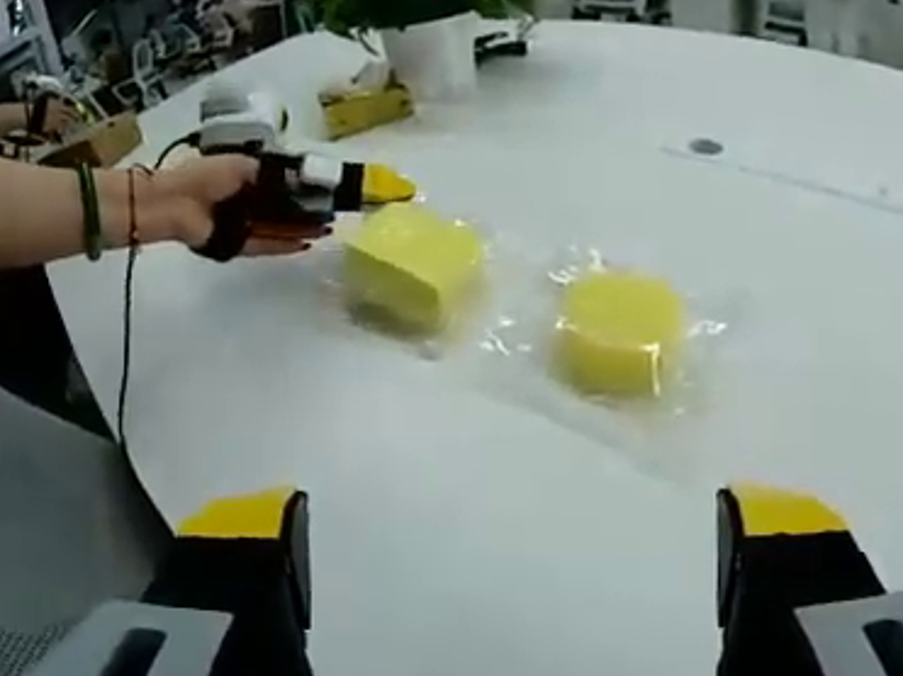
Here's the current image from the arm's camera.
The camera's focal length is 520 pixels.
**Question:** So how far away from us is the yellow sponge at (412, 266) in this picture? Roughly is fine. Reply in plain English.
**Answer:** I'd estimate 369 mm.

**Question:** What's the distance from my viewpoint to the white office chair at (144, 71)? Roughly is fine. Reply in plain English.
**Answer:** Approximately 4115 mm.

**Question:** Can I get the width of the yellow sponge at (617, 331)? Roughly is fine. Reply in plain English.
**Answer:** Maybe 75 mm.

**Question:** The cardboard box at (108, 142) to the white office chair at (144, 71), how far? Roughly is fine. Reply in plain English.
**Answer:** roughly 4764 mm

